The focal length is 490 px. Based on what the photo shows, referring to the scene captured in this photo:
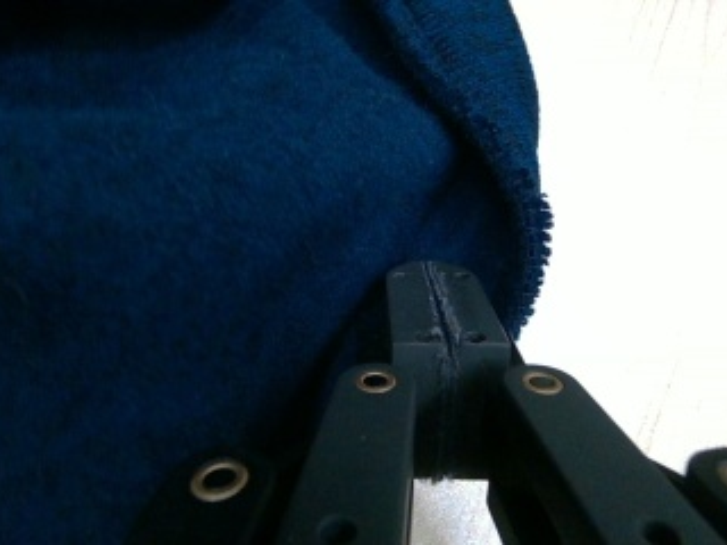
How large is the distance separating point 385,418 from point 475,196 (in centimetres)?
6.6

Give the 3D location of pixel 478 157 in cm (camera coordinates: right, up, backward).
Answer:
(2.7, 2.7, -11.3)

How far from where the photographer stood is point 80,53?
10.7 cm

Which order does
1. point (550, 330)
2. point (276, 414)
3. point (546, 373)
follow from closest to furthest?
point (546, 373) → point (276, 414) → point (550, 330)

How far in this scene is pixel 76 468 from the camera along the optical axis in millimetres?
88

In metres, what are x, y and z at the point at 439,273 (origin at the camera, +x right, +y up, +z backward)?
(0.015, 0.000, -0.098)

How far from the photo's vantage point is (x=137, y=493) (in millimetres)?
88

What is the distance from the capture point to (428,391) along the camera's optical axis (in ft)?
0.255

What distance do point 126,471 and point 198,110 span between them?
73mm

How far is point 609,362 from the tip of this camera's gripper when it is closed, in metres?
0.051

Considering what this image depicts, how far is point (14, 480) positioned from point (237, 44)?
0.100 m

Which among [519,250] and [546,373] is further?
[519,250]

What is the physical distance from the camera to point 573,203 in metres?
0.131

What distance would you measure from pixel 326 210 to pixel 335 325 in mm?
23

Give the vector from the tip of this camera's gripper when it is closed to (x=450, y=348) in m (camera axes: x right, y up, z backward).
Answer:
(-0.001, -0.004, 0.036)

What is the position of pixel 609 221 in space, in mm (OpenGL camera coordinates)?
(67, 14, -131)

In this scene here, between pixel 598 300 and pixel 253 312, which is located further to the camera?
pixel 598 300

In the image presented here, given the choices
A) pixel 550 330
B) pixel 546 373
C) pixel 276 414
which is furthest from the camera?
pixel 550 330

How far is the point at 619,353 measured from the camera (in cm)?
12.3

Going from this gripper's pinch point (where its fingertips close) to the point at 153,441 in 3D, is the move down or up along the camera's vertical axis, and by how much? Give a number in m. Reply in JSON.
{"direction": "down", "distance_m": 0.023}

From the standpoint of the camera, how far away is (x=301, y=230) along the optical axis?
0.325 ft

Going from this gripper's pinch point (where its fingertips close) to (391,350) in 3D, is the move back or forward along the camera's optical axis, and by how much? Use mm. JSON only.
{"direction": "back", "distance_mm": 35}

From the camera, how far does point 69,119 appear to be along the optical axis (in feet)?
0.332

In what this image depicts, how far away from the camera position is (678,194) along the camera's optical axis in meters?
0.136

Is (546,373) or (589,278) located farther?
(589,278)

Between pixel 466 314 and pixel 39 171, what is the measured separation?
84 millimetres
